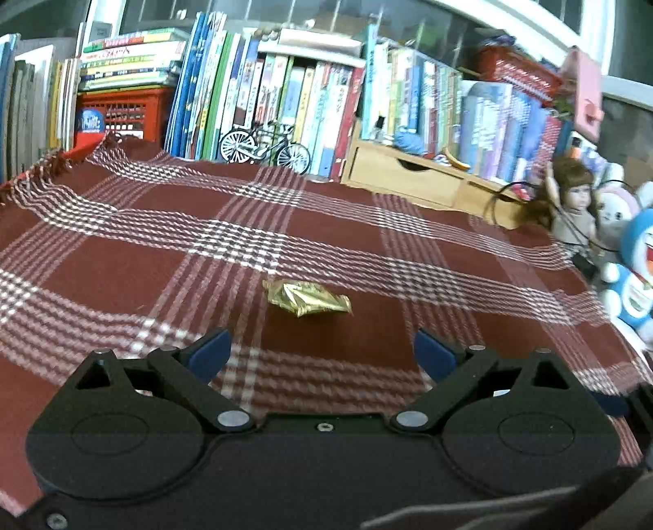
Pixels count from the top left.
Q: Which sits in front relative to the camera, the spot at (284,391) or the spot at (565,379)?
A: The spot at (565,379) is nearer the lens.
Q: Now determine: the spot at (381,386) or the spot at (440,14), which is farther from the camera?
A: The spot at (440,14) is further.
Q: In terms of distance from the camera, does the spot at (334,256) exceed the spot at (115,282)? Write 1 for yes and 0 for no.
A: 1
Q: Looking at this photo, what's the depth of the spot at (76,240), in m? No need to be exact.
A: 0.23 metres.
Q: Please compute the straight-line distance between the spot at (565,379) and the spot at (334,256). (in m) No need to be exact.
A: Around 0.27 metres, point to point.
